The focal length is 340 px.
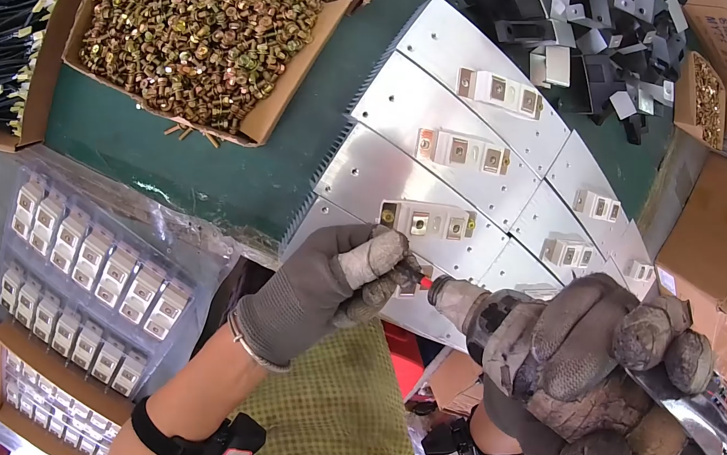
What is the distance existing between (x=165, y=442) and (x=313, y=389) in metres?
0.261

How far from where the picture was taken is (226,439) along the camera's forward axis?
0.739ft

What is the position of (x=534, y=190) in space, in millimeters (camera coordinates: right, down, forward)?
(174, -42, 312)

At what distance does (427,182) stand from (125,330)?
356 millimetres

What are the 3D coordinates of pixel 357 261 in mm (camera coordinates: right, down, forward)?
(-4, 20, 195)

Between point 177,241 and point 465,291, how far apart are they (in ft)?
0.907

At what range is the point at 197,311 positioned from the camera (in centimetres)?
32.2

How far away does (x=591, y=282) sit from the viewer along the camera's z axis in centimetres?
10.8

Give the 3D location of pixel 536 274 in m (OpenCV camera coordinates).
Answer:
(0.200, 0.048, 0.350)

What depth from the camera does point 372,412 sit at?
414 millimetres

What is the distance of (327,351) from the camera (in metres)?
0.498

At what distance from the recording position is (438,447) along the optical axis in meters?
0.250

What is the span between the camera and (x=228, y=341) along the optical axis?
19.9 centimetres

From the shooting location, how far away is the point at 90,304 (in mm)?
283

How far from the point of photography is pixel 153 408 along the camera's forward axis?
19.1cm
